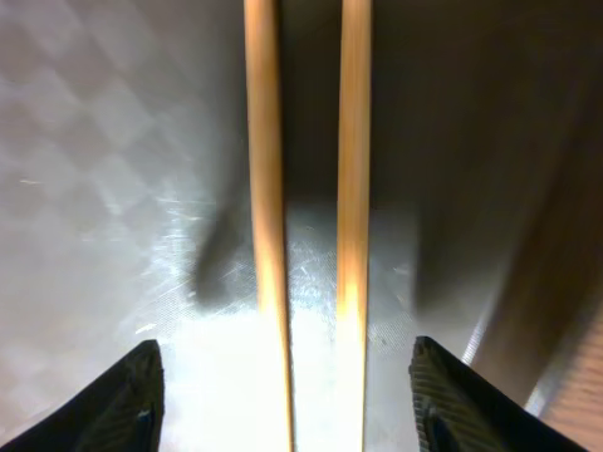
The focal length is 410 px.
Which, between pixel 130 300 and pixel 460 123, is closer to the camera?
pixel 460 123

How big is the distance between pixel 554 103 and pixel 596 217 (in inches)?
1.15

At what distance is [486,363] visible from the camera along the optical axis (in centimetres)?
11.1

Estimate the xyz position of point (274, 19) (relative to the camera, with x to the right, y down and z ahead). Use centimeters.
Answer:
(-0.6, -4.3, 8.4)

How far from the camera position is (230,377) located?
11.9 centimetres

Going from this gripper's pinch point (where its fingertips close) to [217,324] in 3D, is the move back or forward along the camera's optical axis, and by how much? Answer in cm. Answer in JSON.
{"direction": "forward", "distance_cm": 1.9}

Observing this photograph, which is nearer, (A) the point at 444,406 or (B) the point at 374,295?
(A) the point at 444,406

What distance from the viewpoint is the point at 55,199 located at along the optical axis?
4.09 inches

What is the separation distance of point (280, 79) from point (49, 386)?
0.117 metres

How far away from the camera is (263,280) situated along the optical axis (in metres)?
0.102

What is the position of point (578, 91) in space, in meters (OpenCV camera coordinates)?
(0.059, -0.029, 0.087)

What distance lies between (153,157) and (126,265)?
3.1 cm

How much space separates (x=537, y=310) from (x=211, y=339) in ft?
0.285

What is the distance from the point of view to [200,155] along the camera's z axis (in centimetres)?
9.8

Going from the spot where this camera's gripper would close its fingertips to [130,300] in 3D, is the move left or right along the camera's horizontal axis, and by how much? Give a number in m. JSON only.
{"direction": "left", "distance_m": 0.046}

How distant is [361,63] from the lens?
85 mm

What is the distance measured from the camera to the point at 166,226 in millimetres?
105

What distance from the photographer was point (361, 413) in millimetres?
116

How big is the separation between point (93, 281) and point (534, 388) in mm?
125

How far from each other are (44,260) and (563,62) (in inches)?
5.33

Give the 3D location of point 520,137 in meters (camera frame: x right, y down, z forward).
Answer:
(0.049, -0.020, 0.091)

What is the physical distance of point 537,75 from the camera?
8.7 cm

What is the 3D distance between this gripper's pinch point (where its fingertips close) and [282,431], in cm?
3.5

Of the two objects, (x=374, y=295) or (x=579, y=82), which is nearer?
(x=579, y=82)

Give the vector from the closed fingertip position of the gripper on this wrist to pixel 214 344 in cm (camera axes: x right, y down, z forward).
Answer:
(-2.3, 0.0, 2.1)
